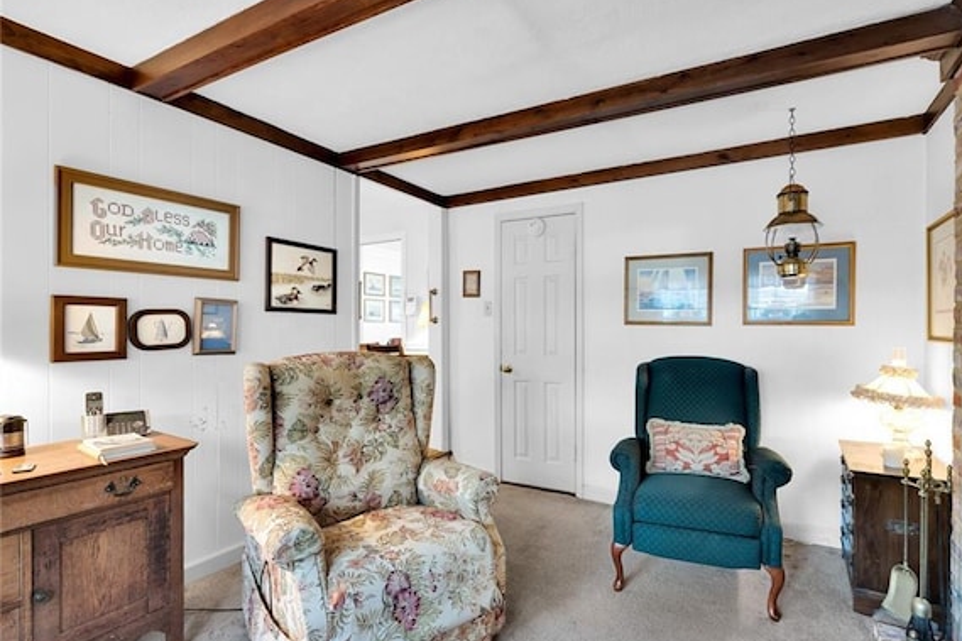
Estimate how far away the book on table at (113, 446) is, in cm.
162.6
